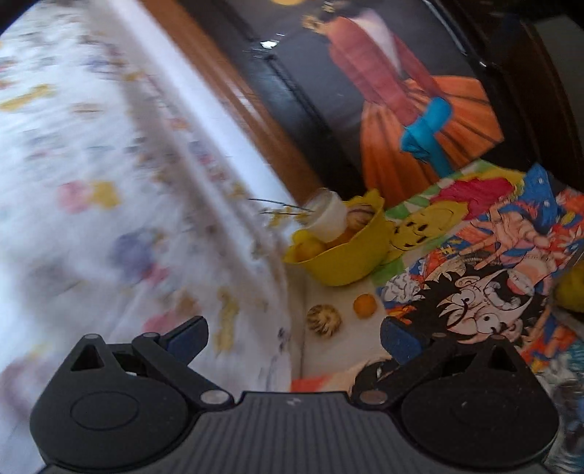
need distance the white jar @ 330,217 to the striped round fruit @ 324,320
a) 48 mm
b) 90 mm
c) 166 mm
c) 166 mm
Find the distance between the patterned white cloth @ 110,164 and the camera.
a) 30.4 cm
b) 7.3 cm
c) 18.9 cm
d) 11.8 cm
c) 18.9 cm
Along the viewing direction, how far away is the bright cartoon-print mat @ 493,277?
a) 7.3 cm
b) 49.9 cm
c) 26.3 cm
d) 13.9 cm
c) 26.3 cm
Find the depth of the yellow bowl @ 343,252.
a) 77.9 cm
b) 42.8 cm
b) 42.8 cm
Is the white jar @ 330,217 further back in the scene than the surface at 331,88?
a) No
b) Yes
a) No
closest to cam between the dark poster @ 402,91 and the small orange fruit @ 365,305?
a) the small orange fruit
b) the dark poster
a) the small orange fruit
